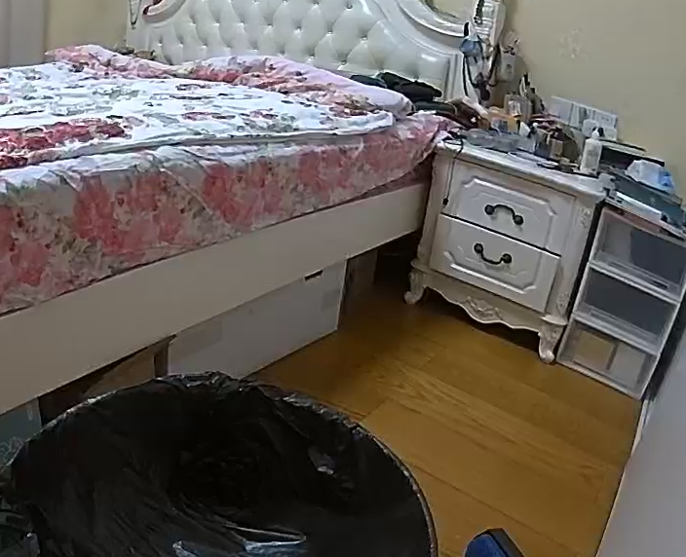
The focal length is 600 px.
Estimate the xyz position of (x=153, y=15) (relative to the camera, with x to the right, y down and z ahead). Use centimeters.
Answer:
(-88.6, -138.0, 274.6)

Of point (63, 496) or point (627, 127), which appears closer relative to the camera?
point (63, 496)

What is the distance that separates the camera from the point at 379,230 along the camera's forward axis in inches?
68.19

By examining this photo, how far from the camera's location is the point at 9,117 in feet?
3.244

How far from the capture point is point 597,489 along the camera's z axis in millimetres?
1267

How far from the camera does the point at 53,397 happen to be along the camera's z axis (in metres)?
0.943

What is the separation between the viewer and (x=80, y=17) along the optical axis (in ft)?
10.033

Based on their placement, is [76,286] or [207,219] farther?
[207,219]

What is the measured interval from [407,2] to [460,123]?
560 mm

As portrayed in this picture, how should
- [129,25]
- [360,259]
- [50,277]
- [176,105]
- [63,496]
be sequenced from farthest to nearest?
[129,25] > [360,259] > [176,105] > [50,277] > [63,496]

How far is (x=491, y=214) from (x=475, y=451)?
0.748m

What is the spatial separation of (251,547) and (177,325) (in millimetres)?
765

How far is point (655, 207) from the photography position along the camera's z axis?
154.5 centimetres

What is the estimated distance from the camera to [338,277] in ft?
5.433

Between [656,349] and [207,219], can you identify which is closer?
[207,219]

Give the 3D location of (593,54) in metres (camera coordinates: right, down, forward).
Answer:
(0.907, -0.807, 1.883)

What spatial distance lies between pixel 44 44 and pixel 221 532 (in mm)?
3364

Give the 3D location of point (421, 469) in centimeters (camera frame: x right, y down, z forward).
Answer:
(17.9, 40.4, 124.3)

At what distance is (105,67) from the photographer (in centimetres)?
225.1

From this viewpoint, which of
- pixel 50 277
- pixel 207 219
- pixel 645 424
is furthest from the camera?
pixel 645 424

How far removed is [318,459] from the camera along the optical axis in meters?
0.421

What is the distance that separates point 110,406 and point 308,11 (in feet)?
7.391

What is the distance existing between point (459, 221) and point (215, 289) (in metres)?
0.929
